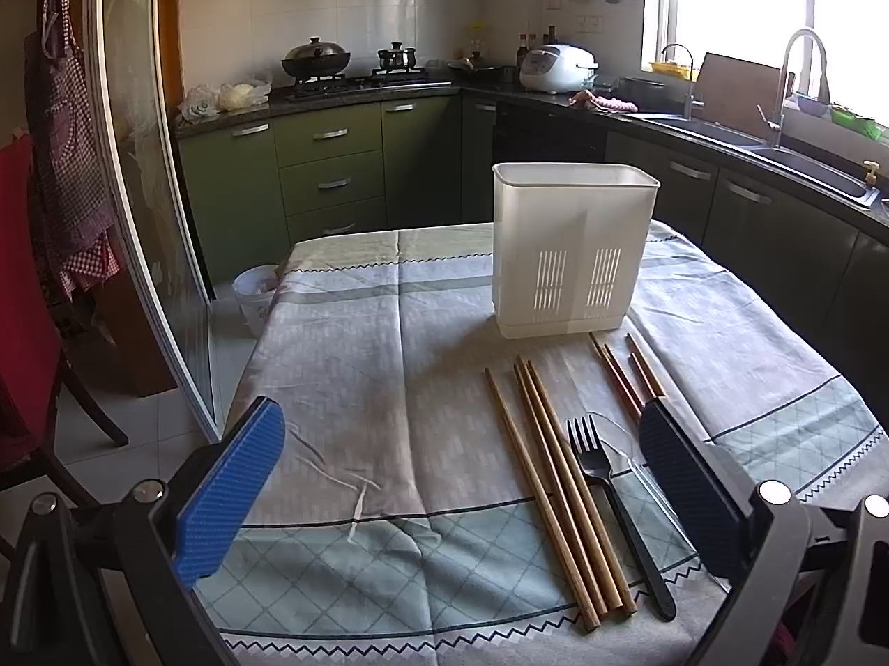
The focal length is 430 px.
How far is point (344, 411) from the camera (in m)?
0.329
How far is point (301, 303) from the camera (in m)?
0.459
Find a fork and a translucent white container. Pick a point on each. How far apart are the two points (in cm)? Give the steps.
Fork: at (593, 460), depth ~ 28.2 cm
Translucent white container: at (570, 224), depth ~ 34.6 cm
Gap in the image plane ~ 17.7 cm
Depth gap = 34.6 - 28.2 = 6.4 cm
Total distance = sqrt(gap in the image plane**2 + depth gap**2) = sqrt(17.7**2 + 6.4**2) = 18.8 cm
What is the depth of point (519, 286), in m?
0.377
